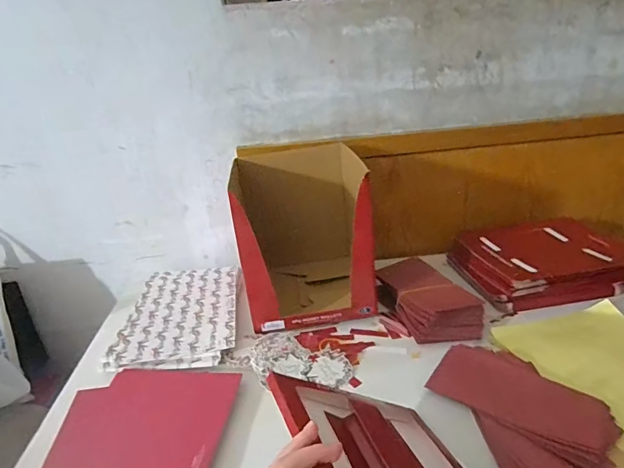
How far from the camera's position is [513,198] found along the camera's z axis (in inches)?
36.65

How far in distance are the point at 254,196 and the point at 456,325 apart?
42.7cm

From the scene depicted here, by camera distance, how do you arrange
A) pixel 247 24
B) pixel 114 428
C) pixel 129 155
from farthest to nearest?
pixel 129 155, pixel 247 24, pixel 114 428

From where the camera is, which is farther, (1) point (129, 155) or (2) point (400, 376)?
(1) point (129, 155)

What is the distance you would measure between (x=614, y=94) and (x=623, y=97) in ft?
0.09

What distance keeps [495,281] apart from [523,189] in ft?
1.09

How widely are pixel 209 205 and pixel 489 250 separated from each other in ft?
1.80

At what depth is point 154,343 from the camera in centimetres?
61.7

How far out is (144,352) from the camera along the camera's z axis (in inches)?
23.55

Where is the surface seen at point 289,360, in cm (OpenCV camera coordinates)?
(-3.2, 18.0, 58.1)

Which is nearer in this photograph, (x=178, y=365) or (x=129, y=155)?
(x=178, y=365)

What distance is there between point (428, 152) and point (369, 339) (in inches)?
16.93

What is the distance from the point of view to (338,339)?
0.64 meters

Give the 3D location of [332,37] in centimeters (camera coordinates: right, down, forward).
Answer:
(3.9, -37.9, 79.3)

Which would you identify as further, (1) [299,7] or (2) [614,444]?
(1) [299,7]

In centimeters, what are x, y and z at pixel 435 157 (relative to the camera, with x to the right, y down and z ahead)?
(25.9, -16.1, 86.5)

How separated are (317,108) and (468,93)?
1.029 ft

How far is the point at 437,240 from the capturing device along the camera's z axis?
0.92 metres

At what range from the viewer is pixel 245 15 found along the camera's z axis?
28.88 inches

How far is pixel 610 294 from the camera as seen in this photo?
0.70 m

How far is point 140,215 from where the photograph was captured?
846 millimetres

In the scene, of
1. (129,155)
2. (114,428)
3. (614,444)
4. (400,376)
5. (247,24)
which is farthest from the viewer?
(129,155)

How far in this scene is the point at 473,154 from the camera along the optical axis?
89.1 centimetres
